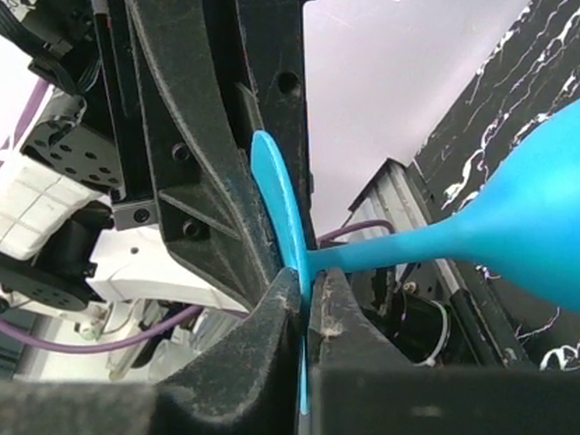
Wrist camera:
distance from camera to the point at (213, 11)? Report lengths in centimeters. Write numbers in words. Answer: twenty centimetres
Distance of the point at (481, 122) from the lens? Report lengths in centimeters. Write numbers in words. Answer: sixty-five centimetres
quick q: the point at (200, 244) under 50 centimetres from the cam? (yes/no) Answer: yes
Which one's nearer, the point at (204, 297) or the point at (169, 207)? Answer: the point at (169, 207)
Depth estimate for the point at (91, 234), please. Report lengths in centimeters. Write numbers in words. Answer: fifty-four centimetres
